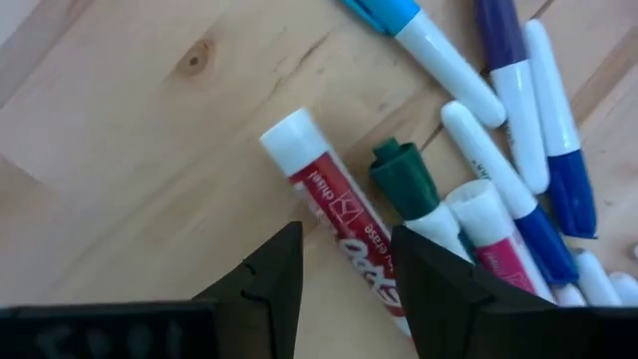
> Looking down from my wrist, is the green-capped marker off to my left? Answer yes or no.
No.
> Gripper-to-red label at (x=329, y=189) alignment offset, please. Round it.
1 centimetre to the left, 2 centimetres up.
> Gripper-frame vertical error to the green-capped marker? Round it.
2 centimetres up.
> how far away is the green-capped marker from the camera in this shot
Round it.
10 centimetres.
